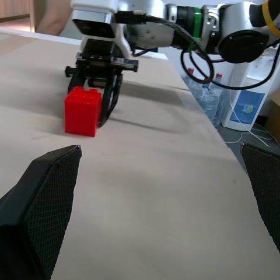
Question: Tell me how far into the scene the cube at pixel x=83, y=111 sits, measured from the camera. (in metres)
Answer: 0.235 m

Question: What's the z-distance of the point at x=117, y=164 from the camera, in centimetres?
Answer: 21.3 cm

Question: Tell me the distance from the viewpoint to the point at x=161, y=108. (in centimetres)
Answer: 34.4 cm

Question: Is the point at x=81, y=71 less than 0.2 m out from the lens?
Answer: no

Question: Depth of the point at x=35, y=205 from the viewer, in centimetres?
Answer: 6.1 cm

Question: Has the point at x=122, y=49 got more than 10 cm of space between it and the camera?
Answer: yes

